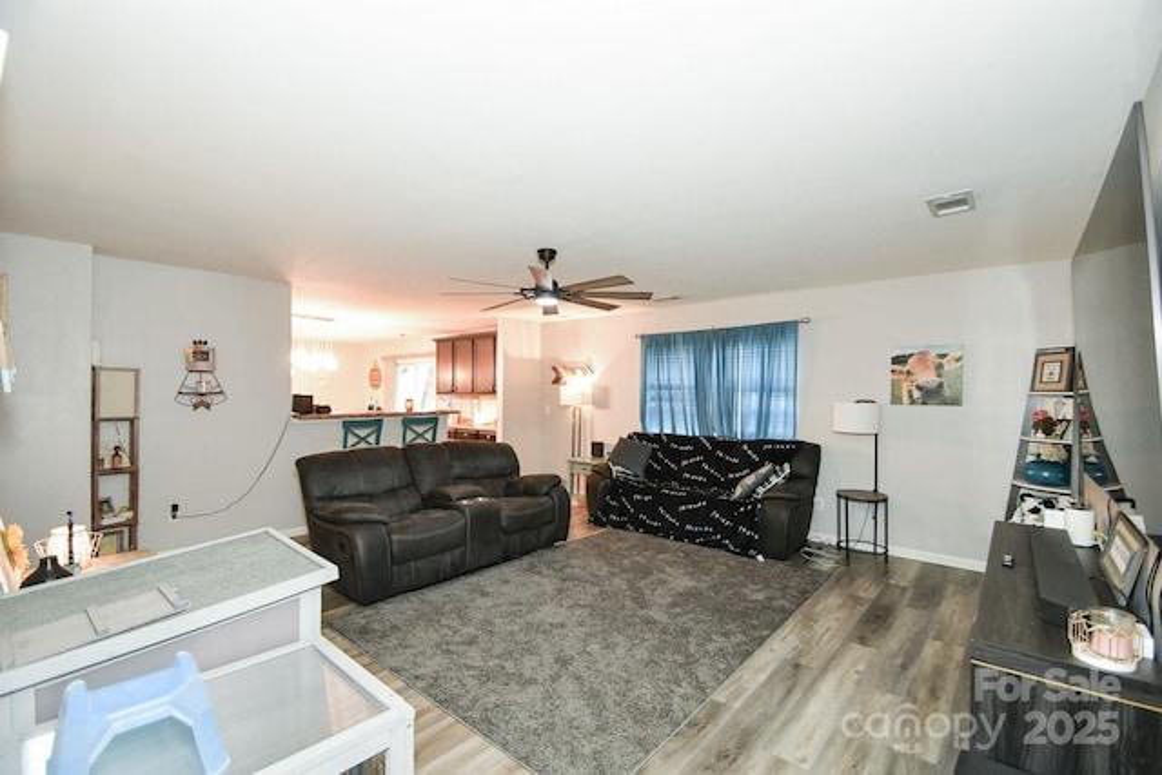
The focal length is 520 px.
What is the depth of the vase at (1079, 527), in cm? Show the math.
Endpoints: (1080, 507), (1080, 547)
True span ≈ 19.5 cm
Span in pixels = 547 - 507 = 40 px
Depth = focal length * true span / span in pixels = 520 * 19.5 / 40 = 253.5 cm
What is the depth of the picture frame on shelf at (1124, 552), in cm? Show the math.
Endpoints: (1118, 511), (1123, 605)
True span ≈ 34.1 cm
Span in pixels = sqrt((1123 - 1118)^2 + (605 - 511)^2) = 94 px
Depth = focal length * true span / span in pixels = 520 * 34.1 / 94 = 188.6 cm
